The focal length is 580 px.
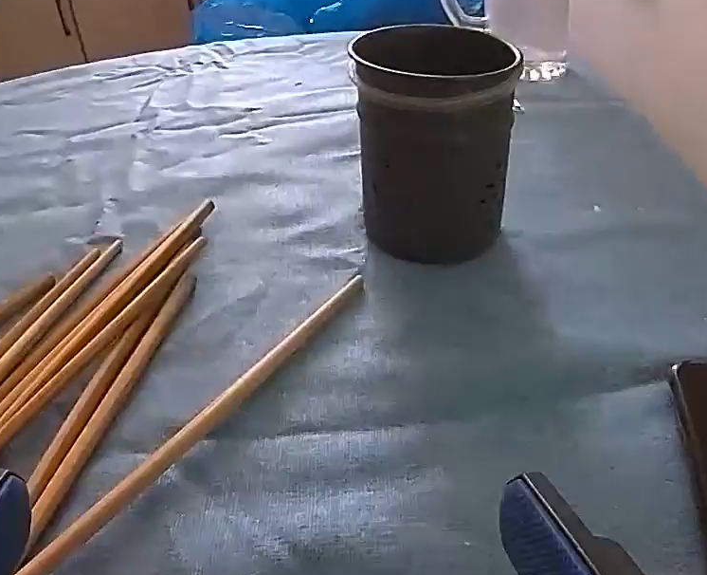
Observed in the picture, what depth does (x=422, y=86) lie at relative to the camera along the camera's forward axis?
229 millimetres

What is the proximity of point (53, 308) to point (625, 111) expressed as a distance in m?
0.444

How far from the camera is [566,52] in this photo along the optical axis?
19.08 inches

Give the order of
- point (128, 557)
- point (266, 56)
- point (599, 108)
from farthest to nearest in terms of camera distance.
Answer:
point (266, 56) → point (599, 108) → point (128, 557)

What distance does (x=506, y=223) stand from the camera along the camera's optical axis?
0.318 meters

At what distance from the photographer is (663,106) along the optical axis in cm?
56.8

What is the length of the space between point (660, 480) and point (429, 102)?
175 mm

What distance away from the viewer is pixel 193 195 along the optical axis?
0.350 meters

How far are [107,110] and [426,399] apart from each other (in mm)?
405

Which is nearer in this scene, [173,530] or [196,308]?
[173,530]

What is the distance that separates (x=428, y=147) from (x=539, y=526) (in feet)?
0.609

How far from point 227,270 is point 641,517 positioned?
0.732 ft

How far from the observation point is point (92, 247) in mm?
313

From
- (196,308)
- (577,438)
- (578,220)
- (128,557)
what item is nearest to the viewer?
(128,557)

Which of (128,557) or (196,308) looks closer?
(128,557)

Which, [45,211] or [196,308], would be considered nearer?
[196,308]

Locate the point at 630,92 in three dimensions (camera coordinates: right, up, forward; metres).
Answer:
(0.355, 0.242, 0.644)

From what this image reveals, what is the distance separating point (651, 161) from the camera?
372 mm

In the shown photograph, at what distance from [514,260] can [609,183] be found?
0.115 meters

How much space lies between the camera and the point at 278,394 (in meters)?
0.232

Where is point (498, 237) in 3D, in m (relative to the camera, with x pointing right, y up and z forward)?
(0.078, 0.027, 0.307)

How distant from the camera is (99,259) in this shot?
0.298 metres

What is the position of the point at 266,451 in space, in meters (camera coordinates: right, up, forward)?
(-0.032, -0.061, 0.210)
